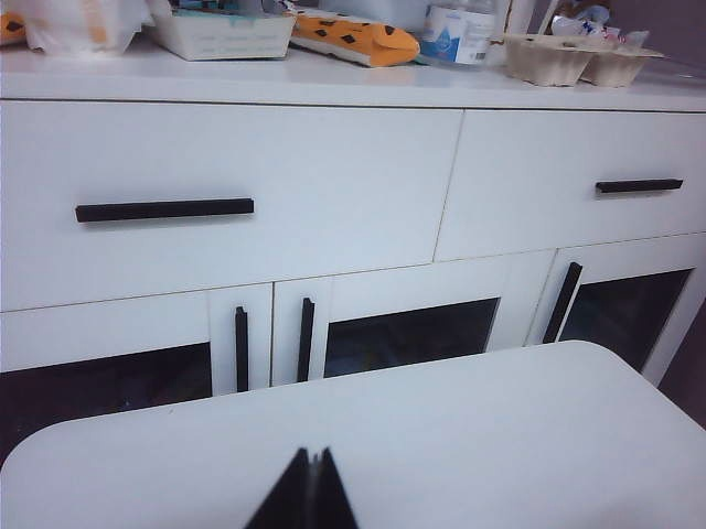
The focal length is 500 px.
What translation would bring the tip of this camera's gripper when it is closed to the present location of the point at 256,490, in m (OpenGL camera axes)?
(-0.087, -0.167, -0.361)

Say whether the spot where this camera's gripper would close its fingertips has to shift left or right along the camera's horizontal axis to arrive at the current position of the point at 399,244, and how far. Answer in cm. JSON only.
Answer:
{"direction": "right", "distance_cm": 5.3}

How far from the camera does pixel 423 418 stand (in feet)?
1.82

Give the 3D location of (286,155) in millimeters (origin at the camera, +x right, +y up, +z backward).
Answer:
(-73, 106, -481)

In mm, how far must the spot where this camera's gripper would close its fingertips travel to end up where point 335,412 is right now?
469

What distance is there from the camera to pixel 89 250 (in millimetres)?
457

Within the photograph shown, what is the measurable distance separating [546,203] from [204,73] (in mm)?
437

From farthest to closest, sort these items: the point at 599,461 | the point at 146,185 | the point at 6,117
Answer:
the point at 599,461
the point at 146,185
the point at 6,117

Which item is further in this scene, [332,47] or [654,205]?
[654,205]

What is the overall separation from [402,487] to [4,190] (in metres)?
0.43

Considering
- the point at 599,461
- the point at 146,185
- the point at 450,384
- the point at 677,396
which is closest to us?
the point at 146,185

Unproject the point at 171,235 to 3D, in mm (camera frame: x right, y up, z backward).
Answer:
(-182, 29, -479)

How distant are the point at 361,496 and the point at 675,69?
2.804ft

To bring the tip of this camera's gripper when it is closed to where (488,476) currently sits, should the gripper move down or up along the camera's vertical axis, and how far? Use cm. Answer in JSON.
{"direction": "down", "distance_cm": 17.1}

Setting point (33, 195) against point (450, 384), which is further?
point (450, 384)

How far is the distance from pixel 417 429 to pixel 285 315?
194 mm

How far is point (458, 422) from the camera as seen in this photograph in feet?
1.82

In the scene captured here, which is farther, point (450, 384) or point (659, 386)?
point (659, 386)

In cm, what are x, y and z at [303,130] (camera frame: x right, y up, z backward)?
(-5.5, 12.8, -47.5)

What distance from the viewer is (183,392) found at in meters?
0.58

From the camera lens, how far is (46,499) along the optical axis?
1.395ft

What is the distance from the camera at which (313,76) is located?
486mm

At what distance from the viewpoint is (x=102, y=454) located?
1.544 feet

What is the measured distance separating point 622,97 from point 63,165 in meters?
0.60

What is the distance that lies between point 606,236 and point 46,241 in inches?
27.18

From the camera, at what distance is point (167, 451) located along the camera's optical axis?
1.583ft

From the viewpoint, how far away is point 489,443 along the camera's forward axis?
53.5 cm
